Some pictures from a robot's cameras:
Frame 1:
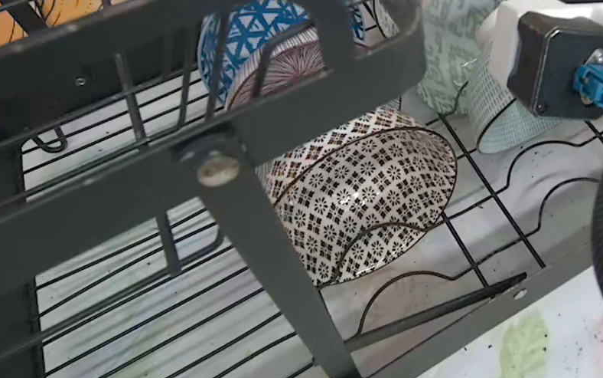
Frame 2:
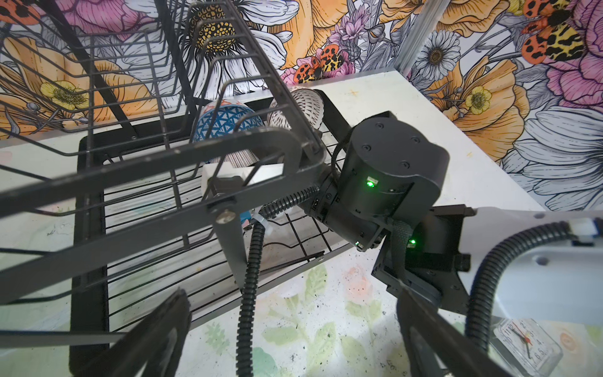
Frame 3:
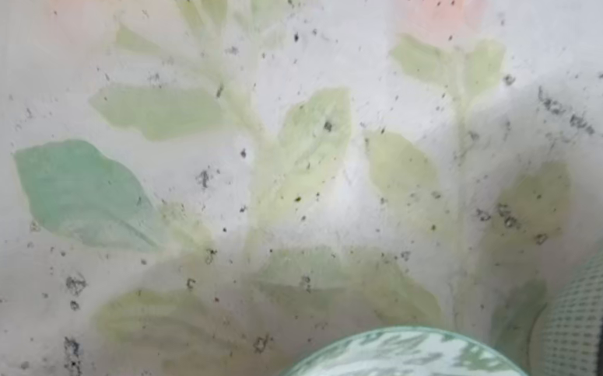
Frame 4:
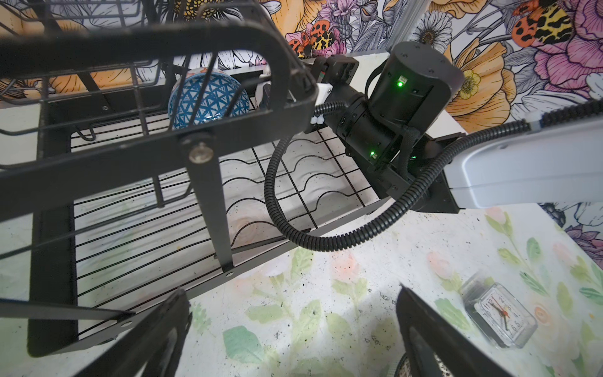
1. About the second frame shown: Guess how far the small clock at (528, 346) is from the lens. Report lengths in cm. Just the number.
28
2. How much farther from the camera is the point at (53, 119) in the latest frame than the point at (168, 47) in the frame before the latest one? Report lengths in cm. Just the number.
10
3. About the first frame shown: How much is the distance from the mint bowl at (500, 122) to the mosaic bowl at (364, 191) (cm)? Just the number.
11
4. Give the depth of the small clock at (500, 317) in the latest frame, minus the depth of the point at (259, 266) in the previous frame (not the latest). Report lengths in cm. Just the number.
10
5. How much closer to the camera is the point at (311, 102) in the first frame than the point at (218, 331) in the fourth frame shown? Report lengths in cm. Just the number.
13
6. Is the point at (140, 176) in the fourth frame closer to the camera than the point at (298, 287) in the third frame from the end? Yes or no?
Yes
